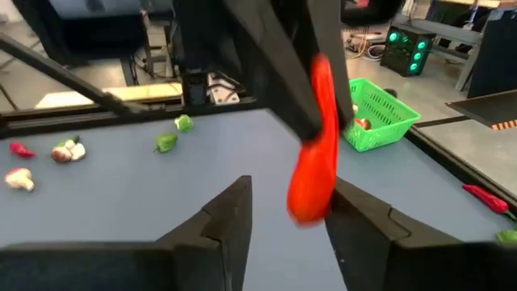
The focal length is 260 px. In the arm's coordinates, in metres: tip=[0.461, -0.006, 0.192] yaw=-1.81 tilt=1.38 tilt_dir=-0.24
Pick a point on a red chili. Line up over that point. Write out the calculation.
Red chili: at (317, 145)
Going straight down, the gripper lands at: (283, 189)
Error right in the picture ~ 0.008 m
Error up in the picture ~ -0.016 m, ignoring height (the point only appears above the landing spot because of the viewpoint)
Picture right, in the arm's axes = (cos(yaw), sin(yaw)) = (cos(-1.81), sin(-1.81)) = (-0.237, -0.972)
Picture up, in the arm's axes = (-sin(yaw), cos(yaw)) = (0.972, -0.237)
Move = error right * picture right + error up * picture up = 0.008 * (-0.237, -0.972) + (-0.016) * (0.972, -0.237) = (-0.017, -0.004) m
Goal = tip + move = (0.461, -0.006) + (-0.017, -0.004) = (0.444, -0.010) m
Length of the move = sqrt((-0.017)**2 + (-0.004)**2) = 0.017 m
Already lined up (within 0.02 m)? 0.017 < 0.02, so yes
